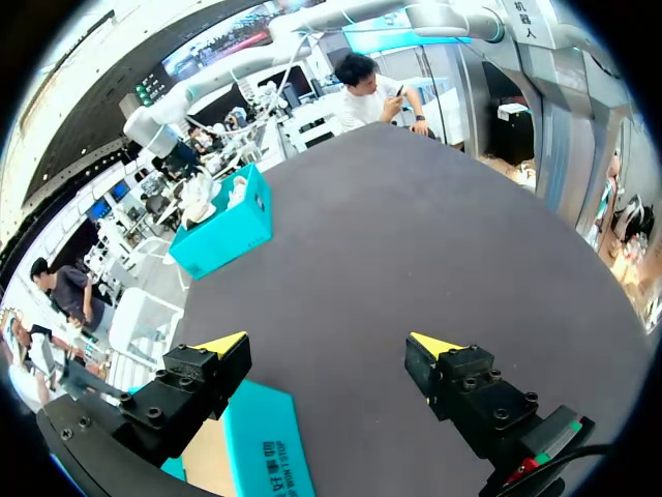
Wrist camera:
The camera sees the spot at (295,266) at a depth of 0.478 m.
The distance from the camera to the spot at (231,379) is 0.084 m.
The distance of the spot at (403,184) from the spot at (334,340) is about 0.423 m.
The segment joining the spot at (231,379) and the spot at (295,266) has a length of 0.396 m.
The range from the camera to the spot at (341,250) is 0.459 m.
